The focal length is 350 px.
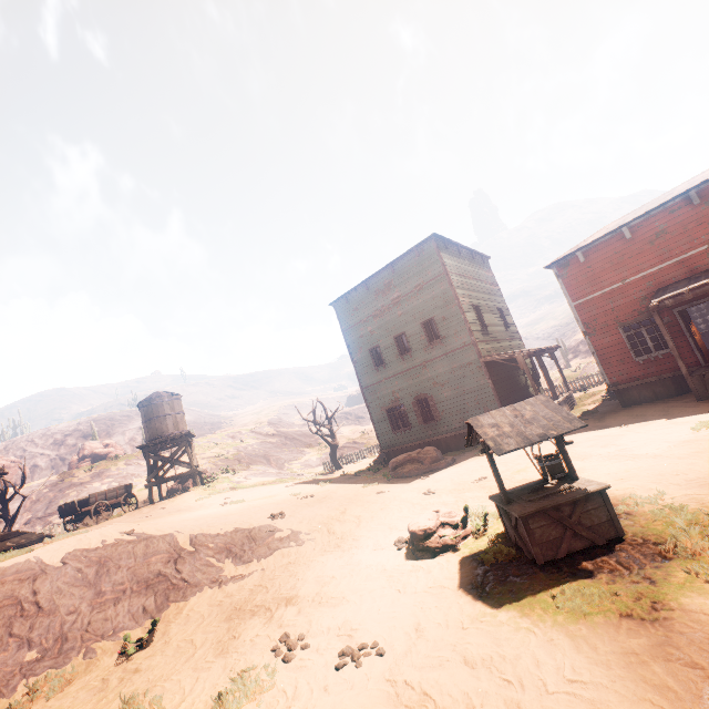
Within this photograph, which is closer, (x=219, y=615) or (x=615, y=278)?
(x=219, y=615)

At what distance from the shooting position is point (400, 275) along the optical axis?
67.0 feet

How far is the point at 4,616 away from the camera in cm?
795

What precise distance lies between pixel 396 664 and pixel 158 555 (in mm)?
8121

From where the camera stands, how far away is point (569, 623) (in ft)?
13.4

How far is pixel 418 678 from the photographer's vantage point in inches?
158

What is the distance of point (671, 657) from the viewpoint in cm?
328

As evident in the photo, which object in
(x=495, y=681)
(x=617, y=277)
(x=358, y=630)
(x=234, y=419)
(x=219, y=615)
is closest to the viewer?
(x=495, y=681)

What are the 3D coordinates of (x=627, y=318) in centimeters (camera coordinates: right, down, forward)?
(1136, -150, 1475)

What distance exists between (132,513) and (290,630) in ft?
57.2

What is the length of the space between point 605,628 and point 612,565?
1321mm

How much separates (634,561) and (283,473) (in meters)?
26.8

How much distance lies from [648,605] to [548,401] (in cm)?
305

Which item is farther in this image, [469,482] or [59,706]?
[469,482]

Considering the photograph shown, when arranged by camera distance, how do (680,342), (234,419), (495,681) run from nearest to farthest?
(495,681) → (680,342) → (234,419)

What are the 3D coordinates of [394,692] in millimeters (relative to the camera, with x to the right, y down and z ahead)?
(450, 3768, 3947)

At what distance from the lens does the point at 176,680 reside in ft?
18.5

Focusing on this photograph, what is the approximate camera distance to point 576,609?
4.21 metres

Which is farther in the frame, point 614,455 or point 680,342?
point 680,342

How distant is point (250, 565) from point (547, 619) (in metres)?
7.93

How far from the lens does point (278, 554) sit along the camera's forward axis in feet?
32.8

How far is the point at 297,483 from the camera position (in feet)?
65.7

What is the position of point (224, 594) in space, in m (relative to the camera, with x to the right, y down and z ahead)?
(-3.19, 5.88, 8.70)
